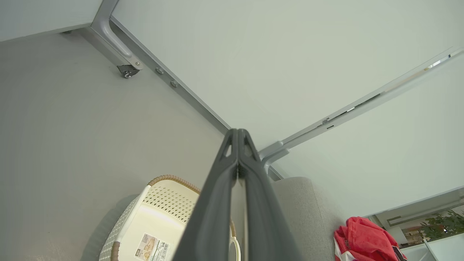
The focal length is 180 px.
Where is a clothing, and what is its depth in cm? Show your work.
Pixel: (362, 235)
Edge pixels: (334, 238), (393, 238)
Size in the image = 393 - 334 = 59 px
True size: about 17.4 cm
Distance = focal length * true size / size in the image = 180 * 17.4 / 59 = 53.1 cm
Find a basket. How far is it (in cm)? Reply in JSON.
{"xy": [160, 203], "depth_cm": 49.8}
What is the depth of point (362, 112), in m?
0.80
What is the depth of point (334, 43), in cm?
65.0
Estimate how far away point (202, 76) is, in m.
0.78
